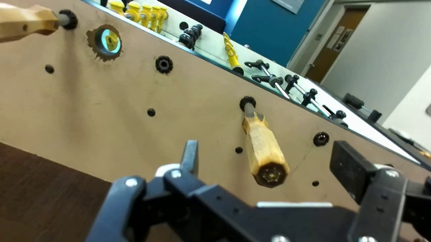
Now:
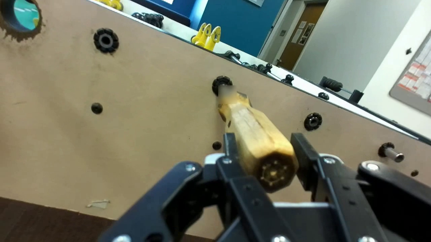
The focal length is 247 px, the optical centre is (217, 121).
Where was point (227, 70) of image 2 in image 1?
[253, 91]
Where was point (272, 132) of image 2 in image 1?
[273, 148]
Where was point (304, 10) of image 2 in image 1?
[344, 15]
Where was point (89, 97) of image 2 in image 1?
[146, 104]
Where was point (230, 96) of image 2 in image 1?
[250, 116]
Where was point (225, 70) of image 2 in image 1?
[251, 91]
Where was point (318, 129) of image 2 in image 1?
[325, 146]
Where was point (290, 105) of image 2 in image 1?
[302, 123]
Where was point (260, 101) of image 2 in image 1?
[277, 118]
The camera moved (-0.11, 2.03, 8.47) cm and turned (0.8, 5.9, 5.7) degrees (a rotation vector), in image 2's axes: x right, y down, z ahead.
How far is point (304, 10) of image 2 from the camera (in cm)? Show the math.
Match in image 1: (344, 15)
Lens distortion: small
Without the rotation = (344, 15) rotated by (-0.8, -5.9, -5.7) degrees = (303, 13)
Shift in y = 13 − 10 = 3 px, too small to triangulate
Estimated depth ≈ 371.7 cm
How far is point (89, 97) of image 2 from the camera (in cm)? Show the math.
Match in image 1: (146, 104)
Lens distortion: small
Without the rotation = (146, 104) rotated by (-0.8, -5.9, -5.7) degrees = (116, 116)
Shift in x = 116 − 89 = 27 px
Pixels from centre = 116 − 217 = -101 px
Depth = (focal length × move right − pixels from centre × move ahead) ÷ shift = (247 × (-0.11) − (-101) × 8.47) ÷ 27 = (-27.17 − (-855.47)) ÷ 27 = 828.3 ÷ 27 = 30.7 cm
